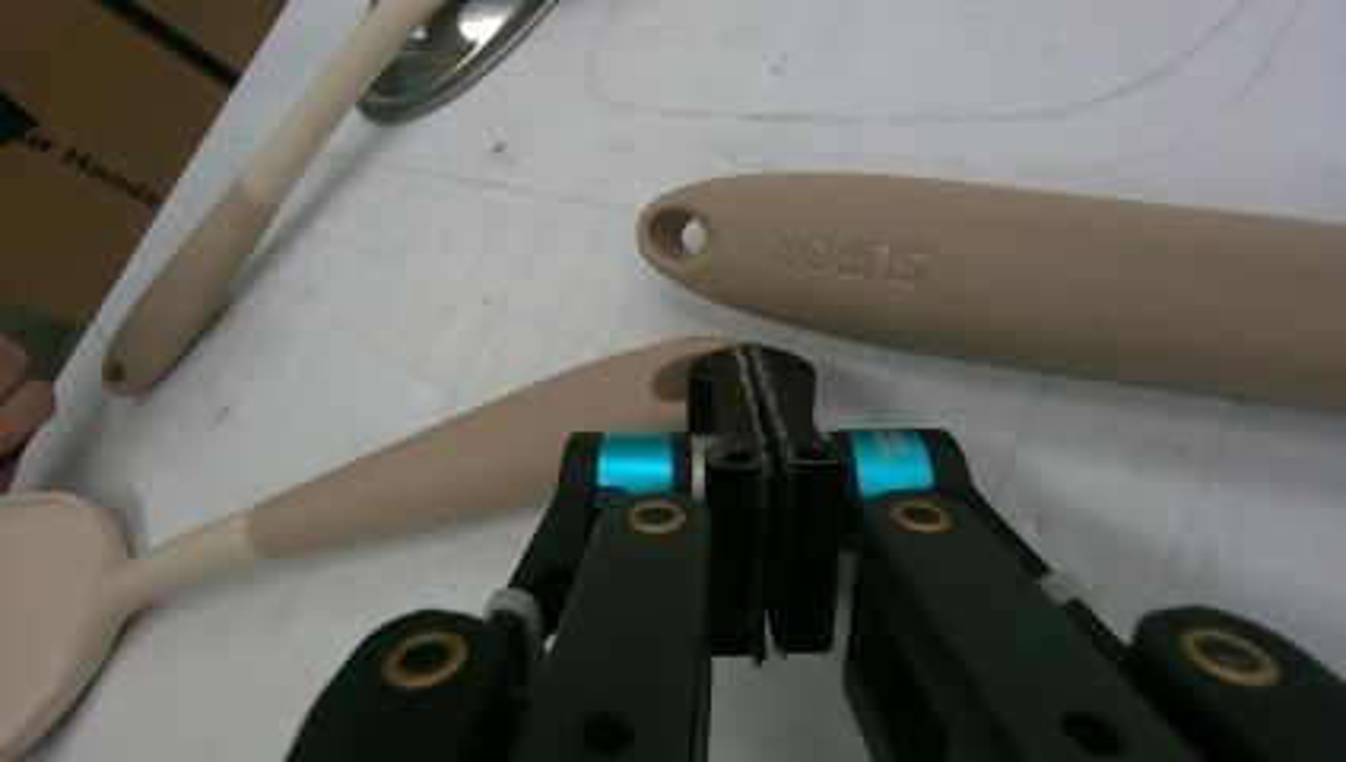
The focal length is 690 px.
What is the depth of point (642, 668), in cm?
5.0
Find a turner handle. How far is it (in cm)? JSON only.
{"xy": [169, 315], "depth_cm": 26.0}
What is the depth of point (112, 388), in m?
0.278
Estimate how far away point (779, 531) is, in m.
0.074
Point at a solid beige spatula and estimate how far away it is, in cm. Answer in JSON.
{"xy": [1176, 296], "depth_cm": 7.1}
